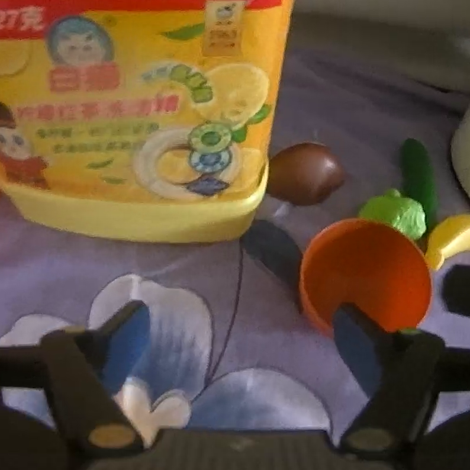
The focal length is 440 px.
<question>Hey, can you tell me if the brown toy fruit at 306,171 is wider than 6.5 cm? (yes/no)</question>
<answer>No</answer>
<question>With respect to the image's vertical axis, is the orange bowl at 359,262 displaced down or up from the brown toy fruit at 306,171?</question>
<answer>Down</answer>
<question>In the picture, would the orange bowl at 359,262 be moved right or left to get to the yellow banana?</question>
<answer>Right</answer>
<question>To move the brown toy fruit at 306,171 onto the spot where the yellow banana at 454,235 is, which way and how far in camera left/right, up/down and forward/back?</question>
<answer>Right 8.7 cm; down 3.8 cm; back 2.3 cm</answer>
